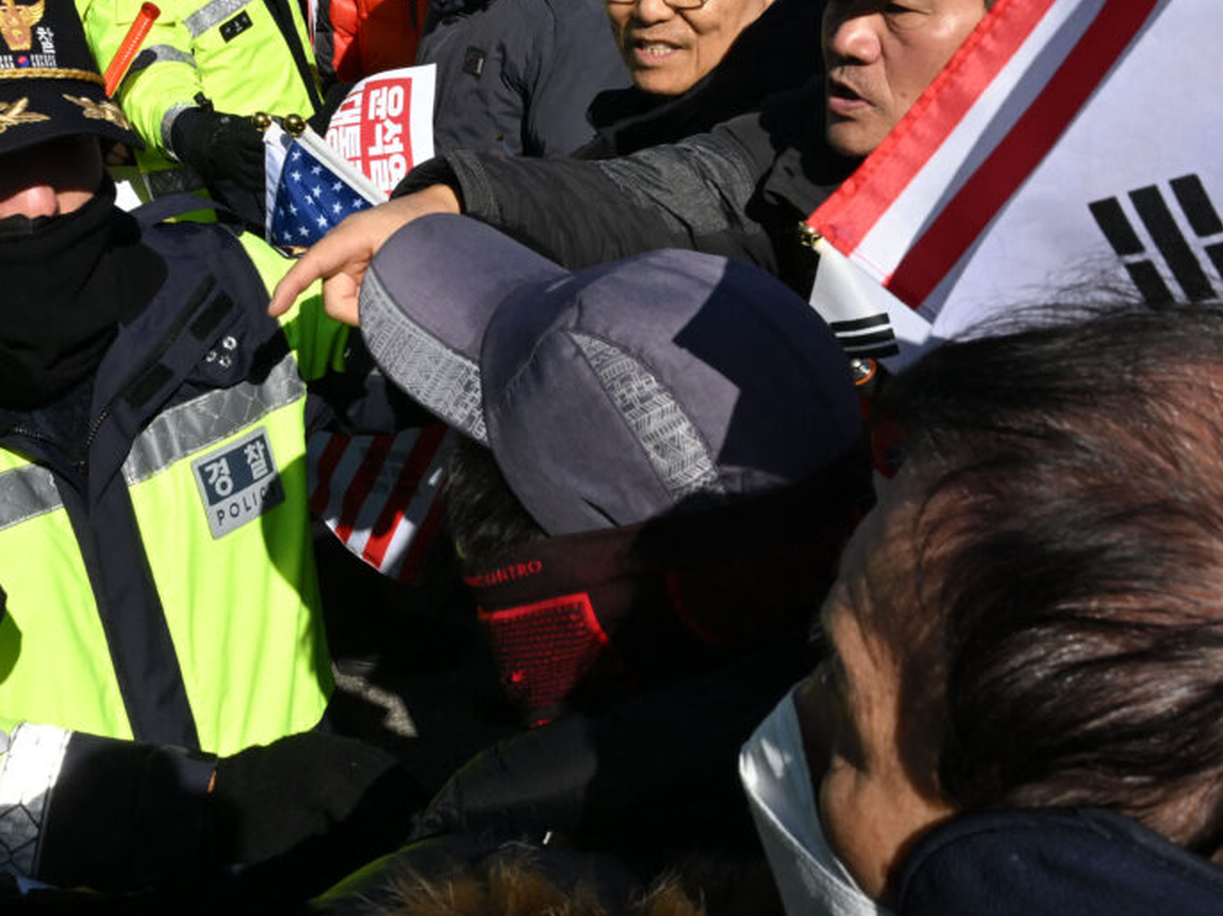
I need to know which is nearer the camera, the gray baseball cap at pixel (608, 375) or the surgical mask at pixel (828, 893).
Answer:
Going with the surgical mask.
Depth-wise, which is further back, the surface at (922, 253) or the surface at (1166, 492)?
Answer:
The surface at (922, 253) sits farther back.
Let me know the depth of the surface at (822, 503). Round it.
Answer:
The depth is 89 cm.
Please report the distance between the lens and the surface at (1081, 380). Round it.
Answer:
Roughly 63 cm.
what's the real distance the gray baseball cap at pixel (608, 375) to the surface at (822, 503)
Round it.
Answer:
Close to 11 cm.
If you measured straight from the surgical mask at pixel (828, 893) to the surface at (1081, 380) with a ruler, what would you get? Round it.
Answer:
My estimate is 19 cm.
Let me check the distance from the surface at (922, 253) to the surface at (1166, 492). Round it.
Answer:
It's about 41 cm.
